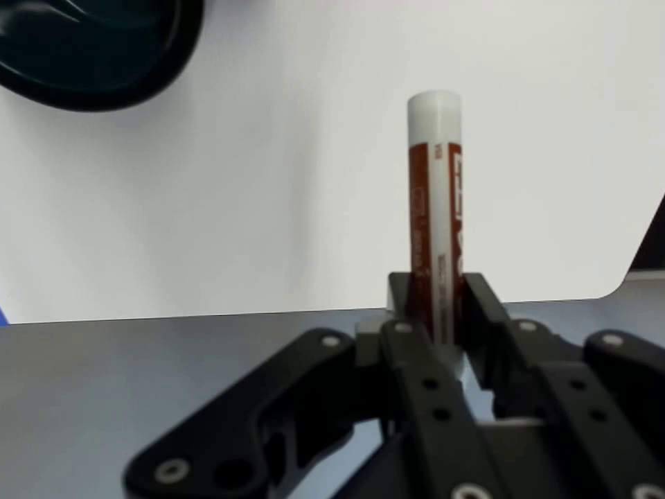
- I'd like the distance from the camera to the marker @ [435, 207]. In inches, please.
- 6.0 in.
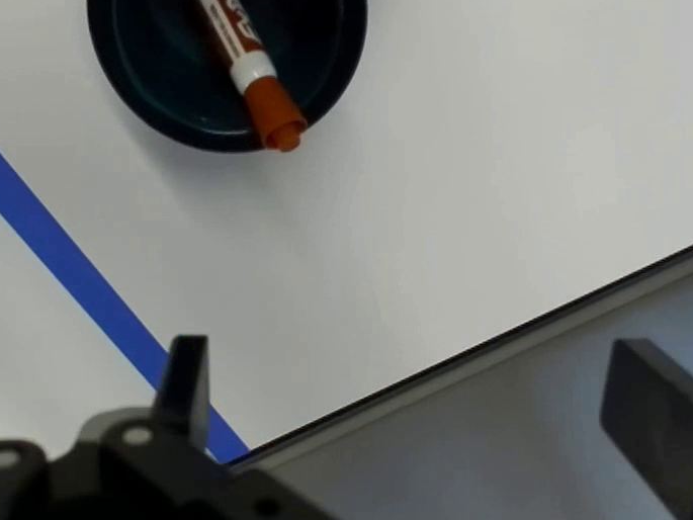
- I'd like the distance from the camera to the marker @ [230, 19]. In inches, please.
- 11.4 in.
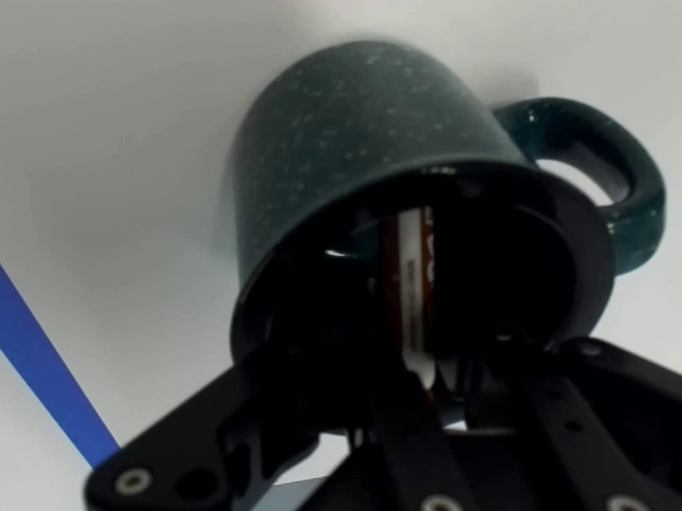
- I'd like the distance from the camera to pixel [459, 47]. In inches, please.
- 7.2 in.
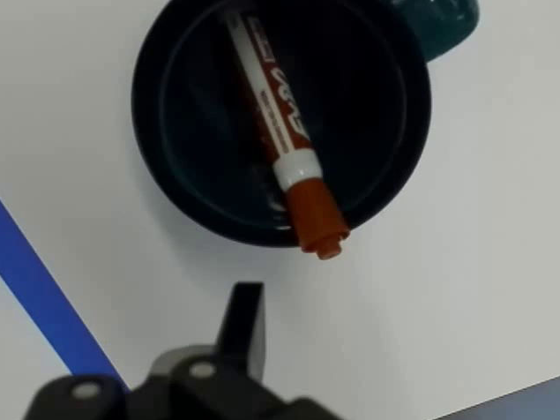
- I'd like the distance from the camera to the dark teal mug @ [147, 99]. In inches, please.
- 8.4 in.
